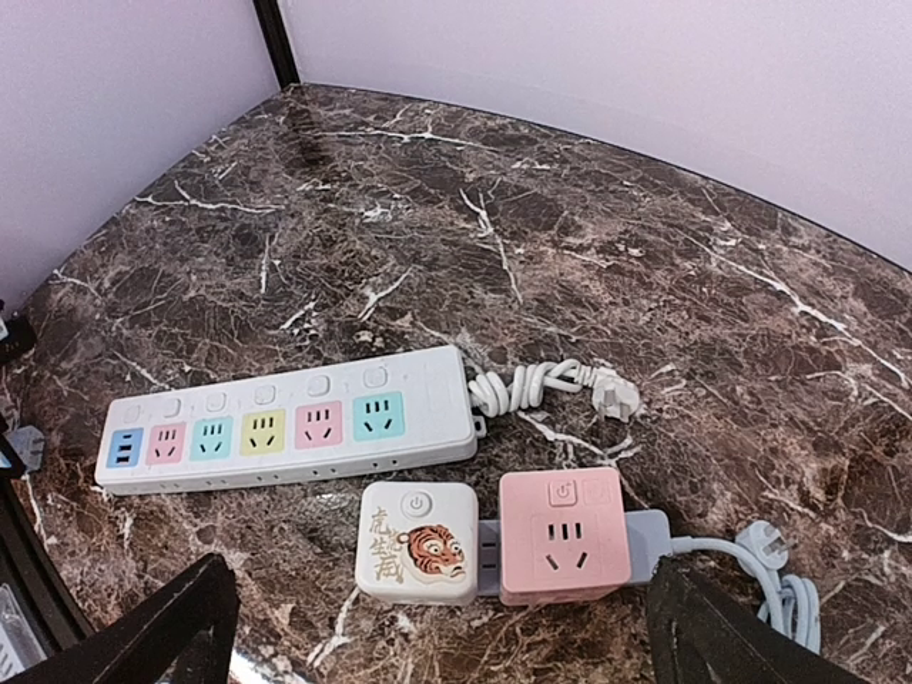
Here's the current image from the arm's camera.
Query: In a depth image where larger numbers mean farther from the camera, which would have the larger value, the plug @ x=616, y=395 or the pink cube @ x=565, y=552?
Result: The plug.
Query: Moving straight from the camera at a steady speed, which of the plug or the pink cube @ x=565, y=552 would be reached later?
Result: The plug.
Query: Which of the plug or the pink cube @ x=565, y=552 would a wiper moving upward from the image's bottom border reach sooner?
Result: The pink cube.
